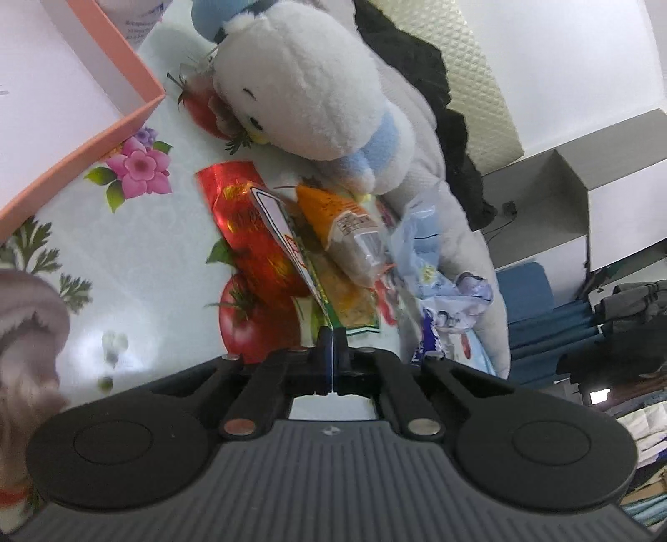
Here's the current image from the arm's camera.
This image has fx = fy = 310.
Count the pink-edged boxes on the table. There is one pink-edged box.
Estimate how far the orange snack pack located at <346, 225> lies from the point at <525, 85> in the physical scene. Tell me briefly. My estimate is 1.904 m.
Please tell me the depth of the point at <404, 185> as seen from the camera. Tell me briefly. 0.378 m from the camera.
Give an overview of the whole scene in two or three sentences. A black gripper points at a table covered with a fruit and flower print. Packets in red, orange and bluish-white wrappers lie near a pale plush toy, with a pink-edged box to the left. Behind the table there are grey and white shelves and what look like clothes at the right.
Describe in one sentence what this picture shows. A gripper reaches over a table with a printed cover, where several snack packets lie beside a plush toy and a pink-edged box.
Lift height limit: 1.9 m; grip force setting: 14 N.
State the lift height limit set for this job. The lift height limit is 1.9 m.
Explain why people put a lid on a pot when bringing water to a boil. A lid traps heat and steam, so the water boils sooner.
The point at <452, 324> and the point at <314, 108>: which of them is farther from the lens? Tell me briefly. The point at <452, 324>.
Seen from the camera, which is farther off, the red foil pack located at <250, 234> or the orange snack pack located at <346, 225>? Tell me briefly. The orange snack pack.
